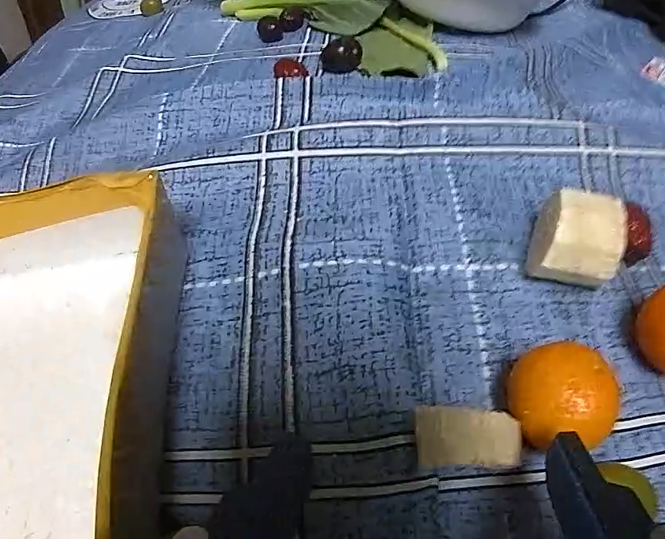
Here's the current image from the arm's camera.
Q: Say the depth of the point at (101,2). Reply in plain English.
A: The estimated depth of the point at (101,2) from the camera is 464 mm.
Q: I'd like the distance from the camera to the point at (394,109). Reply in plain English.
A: Measured from the camera, the point at (394,109) is 249 mm away.
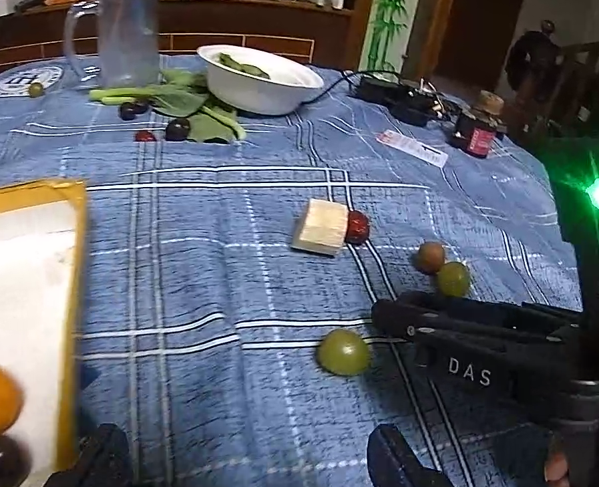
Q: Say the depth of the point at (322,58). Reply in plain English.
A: The estimated depth of the point at (322,58) from the camera is 1149 mm.
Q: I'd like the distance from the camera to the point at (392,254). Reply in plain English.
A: Measured from the camera, the point at (392,254) is 301 mm away.
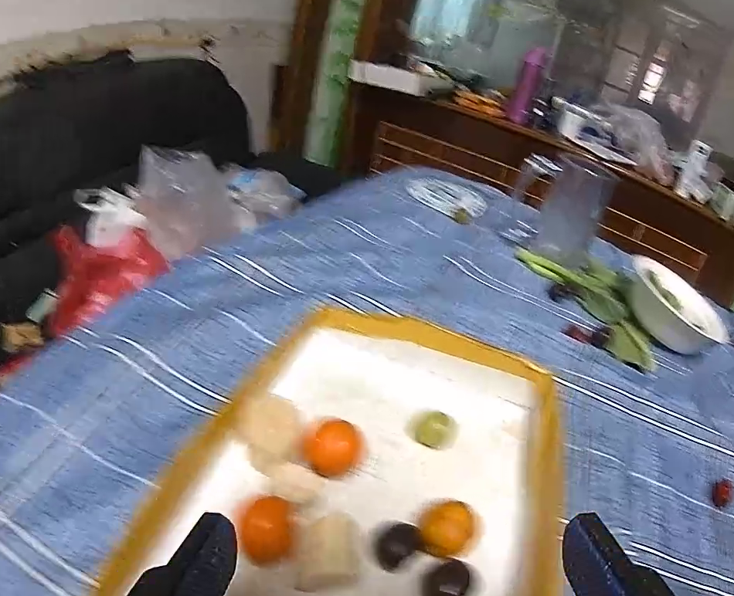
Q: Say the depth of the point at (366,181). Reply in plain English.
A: The estimated depth of the point at (366,181) from the camera is 703 mm.
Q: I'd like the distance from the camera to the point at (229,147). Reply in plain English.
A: Measured from the camera, the point at (229,147) is 1296 mm away.
